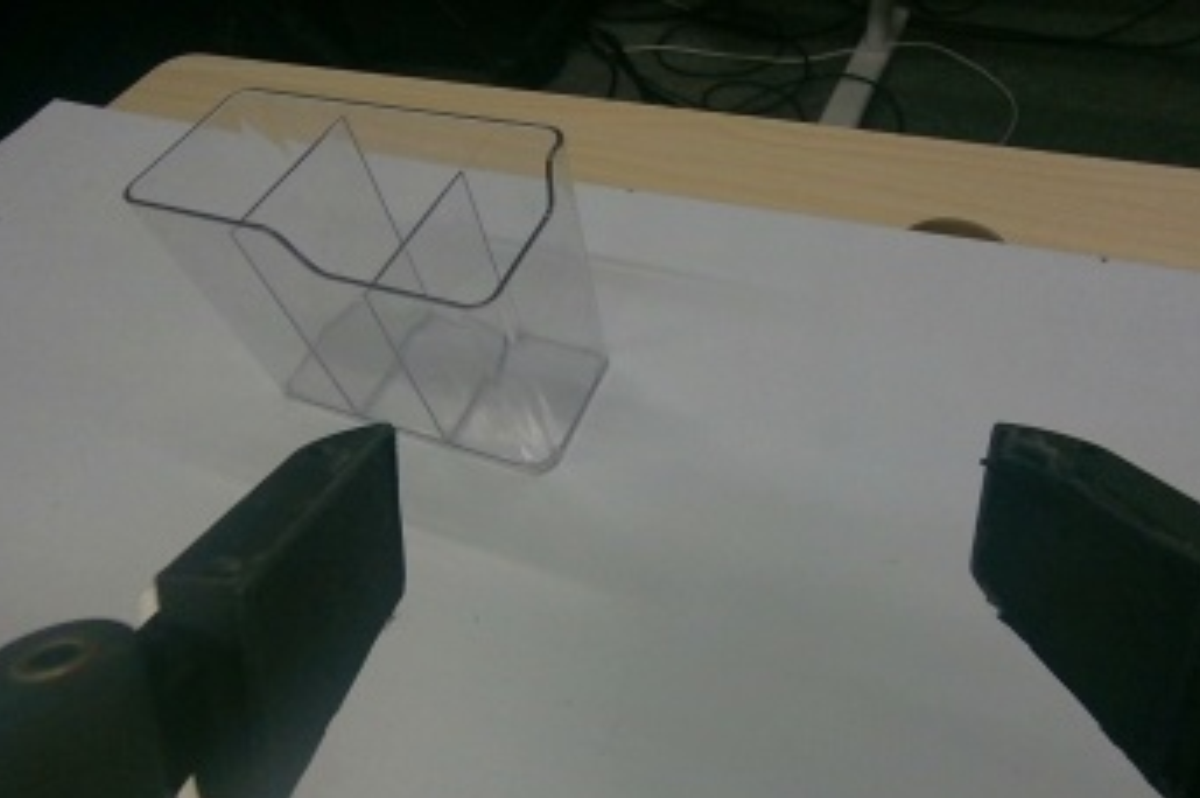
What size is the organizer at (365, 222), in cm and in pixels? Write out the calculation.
Real span: about 15.1 cm
Edge pixels: (139, 175), (597, 316)
Span in the image = sqrt((597 - 139)^2 + (316 - 175)^2) = 479 px
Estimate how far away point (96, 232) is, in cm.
39.9
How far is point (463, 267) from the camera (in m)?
0.259
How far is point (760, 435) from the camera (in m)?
0.269
